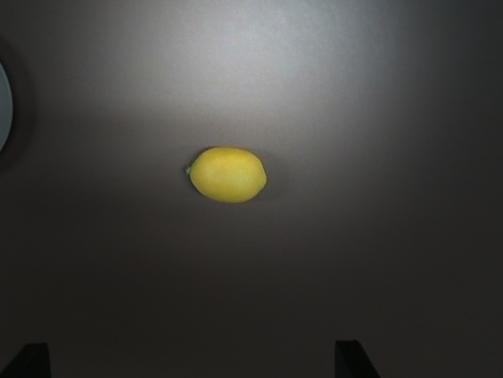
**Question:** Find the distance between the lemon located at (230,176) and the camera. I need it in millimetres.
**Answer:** 534 mm.

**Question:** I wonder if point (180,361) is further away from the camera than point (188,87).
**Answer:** Yep.

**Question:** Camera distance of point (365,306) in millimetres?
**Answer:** 641 mm.

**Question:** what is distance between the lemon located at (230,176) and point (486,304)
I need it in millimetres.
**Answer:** 378 mm.

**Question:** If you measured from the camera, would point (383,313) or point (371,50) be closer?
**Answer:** Point (371,50).

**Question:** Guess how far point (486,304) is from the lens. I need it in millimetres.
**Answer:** 640 mm.

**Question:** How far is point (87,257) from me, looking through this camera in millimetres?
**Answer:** 622 mm.

